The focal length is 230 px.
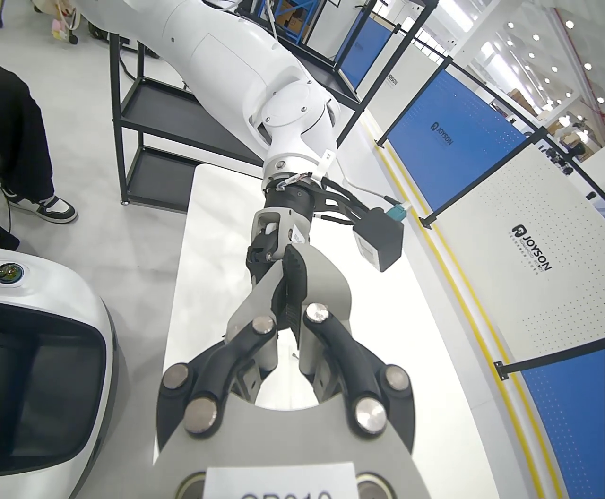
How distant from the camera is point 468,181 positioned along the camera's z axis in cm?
162.0

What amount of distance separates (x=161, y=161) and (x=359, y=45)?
2573mm

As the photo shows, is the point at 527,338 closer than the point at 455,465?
No

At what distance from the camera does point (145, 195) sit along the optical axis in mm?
891

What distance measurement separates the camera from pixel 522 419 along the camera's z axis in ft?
4.12

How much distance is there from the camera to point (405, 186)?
2.02 metres

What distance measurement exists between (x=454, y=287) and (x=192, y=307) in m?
1.88

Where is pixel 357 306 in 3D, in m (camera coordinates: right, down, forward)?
(0.129, 0.125, 0.466)

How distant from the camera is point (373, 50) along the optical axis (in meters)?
2.22

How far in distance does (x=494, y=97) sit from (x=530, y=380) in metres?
1.95

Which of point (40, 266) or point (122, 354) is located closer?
point (40, 266)

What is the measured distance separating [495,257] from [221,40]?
191.2 centimetres

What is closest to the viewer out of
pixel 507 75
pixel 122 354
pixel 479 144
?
pixel 122 354

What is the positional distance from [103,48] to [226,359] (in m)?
2.02

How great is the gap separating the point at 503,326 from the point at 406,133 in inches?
67.04

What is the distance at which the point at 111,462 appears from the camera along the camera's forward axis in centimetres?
50.9

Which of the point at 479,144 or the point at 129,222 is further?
the point at 479,144

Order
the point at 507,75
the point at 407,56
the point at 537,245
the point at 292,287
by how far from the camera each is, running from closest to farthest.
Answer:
the point at 292,287 → the point at 537,245 → the point at 407,56 → the point at 507,75

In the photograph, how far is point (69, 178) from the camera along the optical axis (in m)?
0.79

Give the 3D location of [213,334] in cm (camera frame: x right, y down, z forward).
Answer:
(-10.8, 12.1, 31.3)

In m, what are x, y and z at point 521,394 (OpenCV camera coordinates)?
(1.453, 0.941, 1.326)

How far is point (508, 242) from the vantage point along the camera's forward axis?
1406 millimetres

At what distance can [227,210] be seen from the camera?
42.7 centimetres
